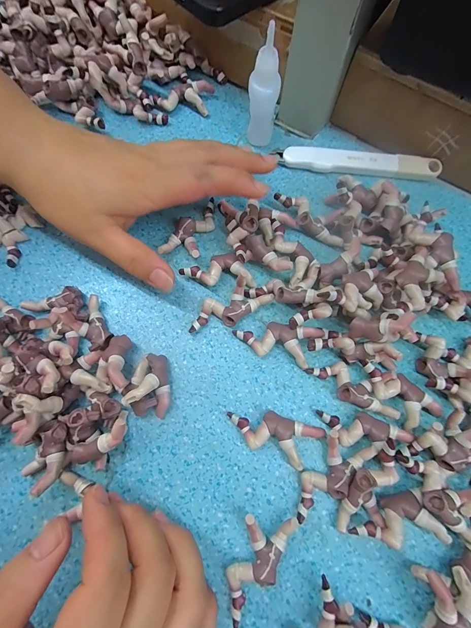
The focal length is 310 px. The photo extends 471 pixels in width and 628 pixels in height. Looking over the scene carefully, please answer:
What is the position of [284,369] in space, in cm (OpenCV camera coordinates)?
(3.3, 3.8, 20.9)

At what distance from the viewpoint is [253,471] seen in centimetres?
18.9

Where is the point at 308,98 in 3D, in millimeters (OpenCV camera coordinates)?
(58, -171, 243)

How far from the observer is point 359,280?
196 millimetres

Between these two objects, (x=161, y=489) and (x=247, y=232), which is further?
(x=247, y=232)

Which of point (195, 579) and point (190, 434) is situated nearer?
point (195, 579)

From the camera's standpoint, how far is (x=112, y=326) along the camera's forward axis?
213 millimetres

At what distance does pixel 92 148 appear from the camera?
0.18 metres

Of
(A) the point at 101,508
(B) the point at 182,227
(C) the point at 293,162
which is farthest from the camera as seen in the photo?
(C) the point at 293,162

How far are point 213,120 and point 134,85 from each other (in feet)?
0.22

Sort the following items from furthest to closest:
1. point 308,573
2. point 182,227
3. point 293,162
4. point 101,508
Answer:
1. point 293,162
2. point 182,227
3. point 308,573
4. point 101,508

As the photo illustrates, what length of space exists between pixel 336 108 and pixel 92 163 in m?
0.21

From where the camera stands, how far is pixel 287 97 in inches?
9.97

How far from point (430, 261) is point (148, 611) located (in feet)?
0.78

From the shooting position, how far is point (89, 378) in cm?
18.5

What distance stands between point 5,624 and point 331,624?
5.74 inches

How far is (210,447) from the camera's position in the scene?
7.59 inches

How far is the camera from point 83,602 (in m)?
0.12

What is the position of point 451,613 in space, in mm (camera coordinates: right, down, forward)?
(105, 146, 150)

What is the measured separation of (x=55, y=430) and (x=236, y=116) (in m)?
0.28

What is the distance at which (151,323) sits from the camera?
215 mm

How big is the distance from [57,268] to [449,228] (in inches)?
11.96

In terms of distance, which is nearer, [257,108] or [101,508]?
[101,508]
